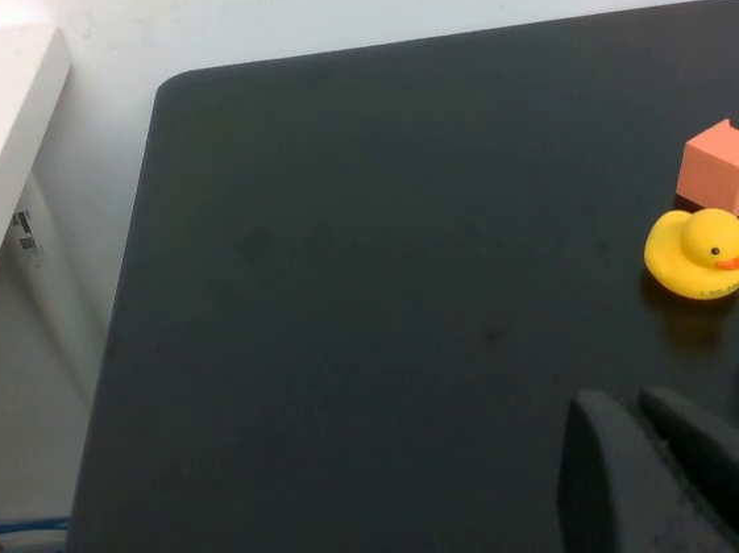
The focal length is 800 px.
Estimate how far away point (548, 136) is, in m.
0.560
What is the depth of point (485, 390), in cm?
39.7
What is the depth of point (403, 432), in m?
0.383
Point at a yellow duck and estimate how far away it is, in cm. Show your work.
Position in the image: (689, 257)
Endpoints: (691, 213), (691, 298)
Apparent size = 298 − 213 = 85 px
Physical size ≈ 4.5 cm
Depth = focal length × physical size ÷ apparent size = 800 × 4.5 ÷ 85 = 42.4 cm
